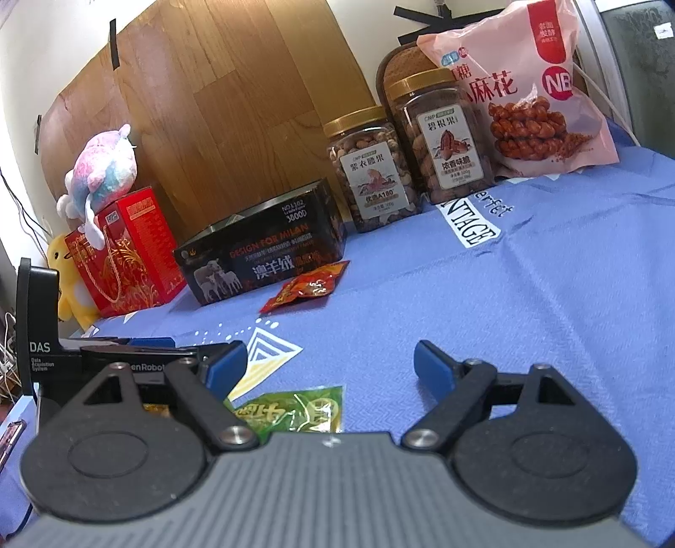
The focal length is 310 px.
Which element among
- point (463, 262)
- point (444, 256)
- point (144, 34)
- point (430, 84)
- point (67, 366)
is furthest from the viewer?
point (144, 34)

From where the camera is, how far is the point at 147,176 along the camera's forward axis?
0.524 m

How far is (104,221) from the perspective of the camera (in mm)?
431

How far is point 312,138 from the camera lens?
467 mm

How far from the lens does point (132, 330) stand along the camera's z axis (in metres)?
0.409

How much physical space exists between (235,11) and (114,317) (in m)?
0.584

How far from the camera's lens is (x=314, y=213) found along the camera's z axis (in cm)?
33.2

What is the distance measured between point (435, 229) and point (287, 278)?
0.175 meters

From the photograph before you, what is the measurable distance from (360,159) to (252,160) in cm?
20.8

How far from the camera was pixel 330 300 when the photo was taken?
26.3 centimetres

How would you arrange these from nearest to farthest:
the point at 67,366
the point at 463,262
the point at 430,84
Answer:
the point at 67,366
the point at 463,262
the point at 430,84

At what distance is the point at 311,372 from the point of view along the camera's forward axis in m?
0.195

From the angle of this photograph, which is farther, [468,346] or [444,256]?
[444,256]

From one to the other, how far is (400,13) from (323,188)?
0.317m

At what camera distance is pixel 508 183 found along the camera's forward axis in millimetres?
317

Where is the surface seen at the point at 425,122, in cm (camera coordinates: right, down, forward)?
(11.6, -17.8, 33.6)

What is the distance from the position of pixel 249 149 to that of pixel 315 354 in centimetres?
39.6

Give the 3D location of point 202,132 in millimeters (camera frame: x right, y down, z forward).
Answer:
(-217, -236, 475)

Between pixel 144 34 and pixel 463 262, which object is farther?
pixel 144 34

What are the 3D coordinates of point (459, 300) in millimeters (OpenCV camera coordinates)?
(85, 19, 192)

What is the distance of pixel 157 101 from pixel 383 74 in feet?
1.300

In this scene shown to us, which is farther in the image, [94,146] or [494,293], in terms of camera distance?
[94,146]

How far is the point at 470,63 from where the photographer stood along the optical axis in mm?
306
